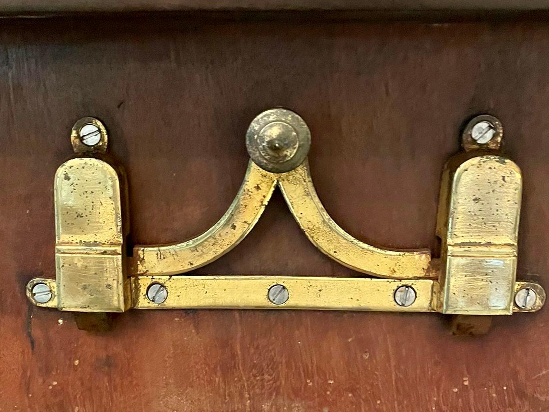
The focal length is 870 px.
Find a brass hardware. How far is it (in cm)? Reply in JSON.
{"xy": [286, 168], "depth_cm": 23.4}
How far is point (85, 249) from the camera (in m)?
0.243
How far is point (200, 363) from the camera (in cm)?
26.4
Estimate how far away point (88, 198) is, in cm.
24.1
